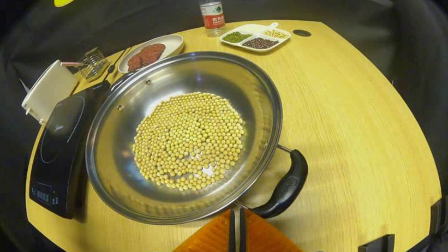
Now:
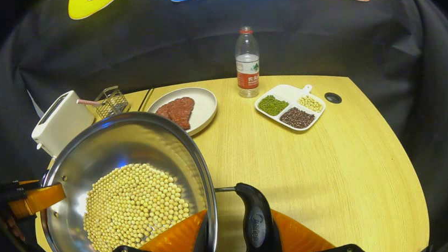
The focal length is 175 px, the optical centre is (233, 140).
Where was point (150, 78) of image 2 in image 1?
[127, 37]
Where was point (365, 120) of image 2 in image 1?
[336, 49]
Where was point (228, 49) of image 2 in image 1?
[197, 2]
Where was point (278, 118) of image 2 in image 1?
[240, 44]
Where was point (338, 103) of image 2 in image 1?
[306, 36]
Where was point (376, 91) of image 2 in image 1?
[354, 36]
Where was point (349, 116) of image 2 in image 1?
[318, 45]
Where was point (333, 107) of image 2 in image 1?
[301, 38]
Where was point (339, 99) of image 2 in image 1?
[308, 34]
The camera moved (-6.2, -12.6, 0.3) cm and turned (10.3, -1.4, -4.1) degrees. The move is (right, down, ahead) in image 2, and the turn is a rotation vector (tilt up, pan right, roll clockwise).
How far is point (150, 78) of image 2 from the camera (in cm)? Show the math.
In image 1: (127, 37)
Lens distortion: too large to triangulate
Depth by eye: about 56.6 cm
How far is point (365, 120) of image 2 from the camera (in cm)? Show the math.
In image 1: (336, 49)
Lens distortion: too large to triangulate
Depth by eye: about 37.7 cm
